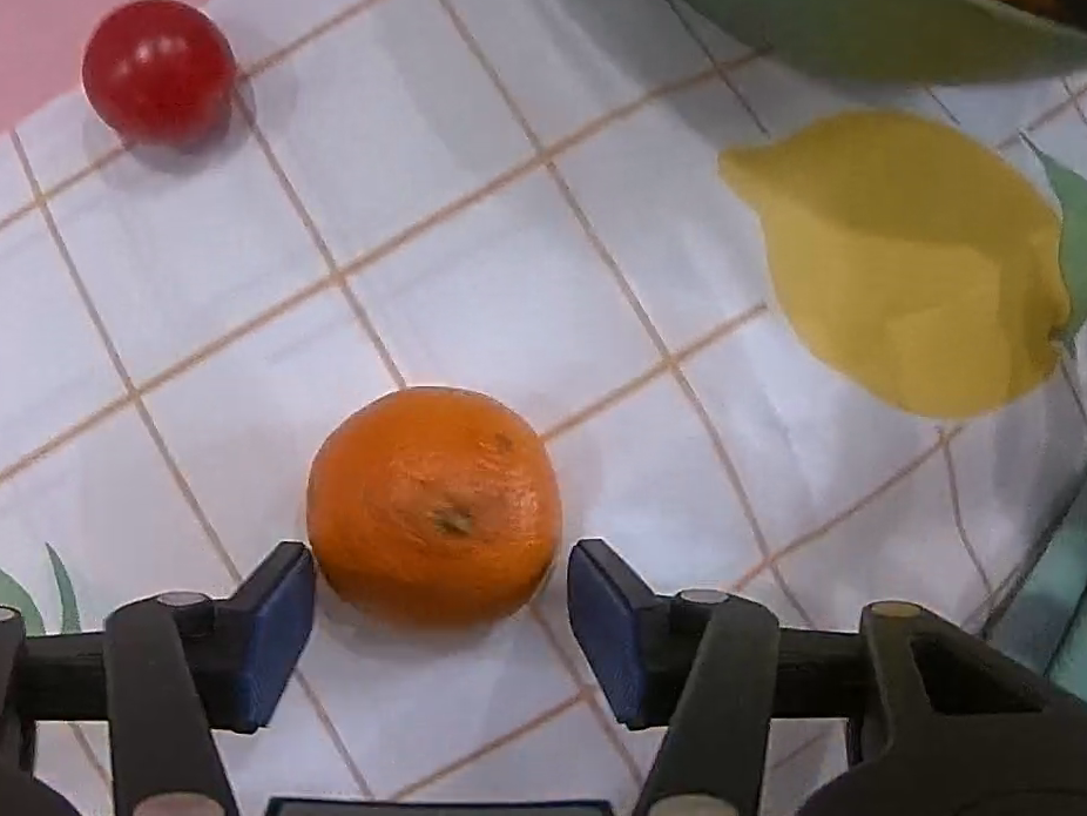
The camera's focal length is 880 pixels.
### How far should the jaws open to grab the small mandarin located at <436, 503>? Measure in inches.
approx. 1.6 inches

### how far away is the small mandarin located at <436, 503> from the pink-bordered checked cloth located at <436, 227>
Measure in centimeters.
approx. 6.3 centimeters

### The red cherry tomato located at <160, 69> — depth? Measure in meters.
approx. 0.158 meters

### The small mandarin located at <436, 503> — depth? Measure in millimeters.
approx. 133 millimeters

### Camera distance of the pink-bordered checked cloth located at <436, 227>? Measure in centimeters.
approx. 17.3 centimeters

